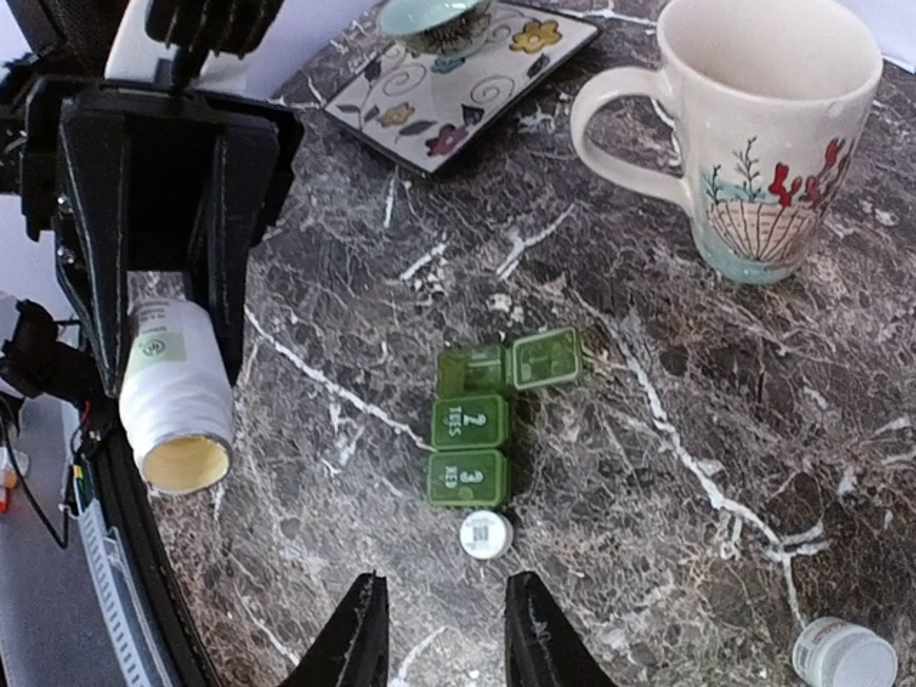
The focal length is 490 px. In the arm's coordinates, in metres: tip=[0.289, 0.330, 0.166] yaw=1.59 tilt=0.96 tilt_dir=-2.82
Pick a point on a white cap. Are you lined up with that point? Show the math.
White cap: pixel (484, 530)
Going straight down, the gripper lands at: (570, 573)
Offset right in the image ≈ -0.042 m
Offset up in the image ≈ 0.025 m
Image right, in the arm's axes = (cos(yaw), sin(yaw)) = (cos(1.59), sin(1.59)) = (-0.019, 1.000)
Image up, in the arm's axes = (-sin(yaw), cos(yaw)) = (-1.000, -0.019)
Move = offset right * image right + offset up * image up = -0.042 * (-0.019, 1.000) + 0.025 * (-1.000, -0.019) = (-0.024, -0.042) m
Goal = tip + move = (0.289, 0.330) + (-0.024, -0.042) = (0.265, 0.288) m
Length of the move = sqrt((-0.024)^2 + (-0.042)^2) = 0.048 m
Lined up (within 0.02 m)? 0.048 >= 0.02, so no
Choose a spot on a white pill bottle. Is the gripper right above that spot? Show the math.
White pill bottle: pixel (176, 392)
Going straight down, the gripper lands at: (570, 573)
Offset right in the image ≈ -0.047 m
Offset up in the image ≈ 0.038 m
Image right, in the arm's axes = (cos(yaw), sin(yaw)) = (cos(1.59), sin(1.59)) = (-0.019, 1.000)
Image up, in the arm's axes = (-sin(yaw), cos(yaw)) = (-1.000, -0.019)
Move = offset right * image right + offset up * image up = -0.047 * (-0.019, 1.000) + 0.038 * (-1.000, -0.019) = (-0.037, -0.048) m
Goal = tip + move = (0.289, 0.330) + (-0.037, -0.048) = (0.252, 0.282) m
Length of the move = sqrt((-0.037)^2 + (-0.048)^2) = 0.061 m
Lined up (within 0.02 m)? 0.061 >= 0.02, so no
